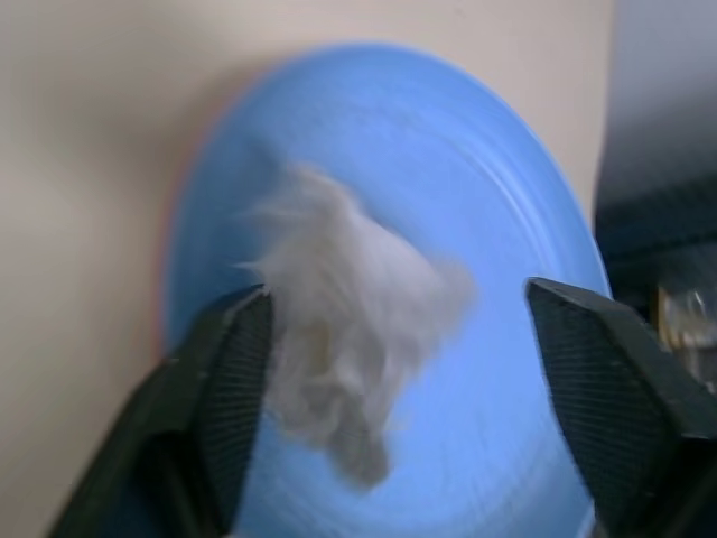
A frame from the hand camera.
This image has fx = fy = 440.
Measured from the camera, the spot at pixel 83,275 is 11.3 cm away.
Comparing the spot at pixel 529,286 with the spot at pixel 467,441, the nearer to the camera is the spot at pixel 529,286.
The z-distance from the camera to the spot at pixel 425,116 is 18.7 cm.
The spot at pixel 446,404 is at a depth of 16.4 cm.
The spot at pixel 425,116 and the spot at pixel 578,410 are 14.1 cm apart.
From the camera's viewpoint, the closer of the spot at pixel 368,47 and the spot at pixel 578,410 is the spot at pixel 578,410.
